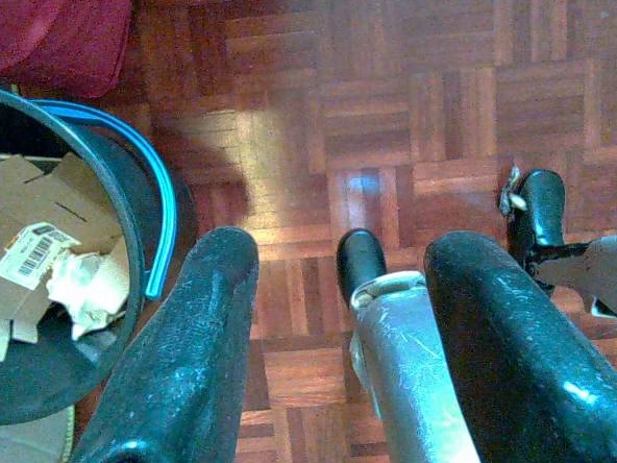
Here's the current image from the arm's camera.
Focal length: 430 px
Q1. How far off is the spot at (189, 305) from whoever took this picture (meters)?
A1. 0.067 m

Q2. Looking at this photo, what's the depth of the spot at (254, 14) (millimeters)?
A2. 604 mm

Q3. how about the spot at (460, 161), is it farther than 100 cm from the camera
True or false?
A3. false

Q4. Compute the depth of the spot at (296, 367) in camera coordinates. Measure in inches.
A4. 27.5 in

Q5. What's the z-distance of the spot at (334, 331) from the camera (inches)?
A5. 27.0 in

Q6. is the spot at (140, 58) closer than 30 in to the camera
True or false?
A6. true

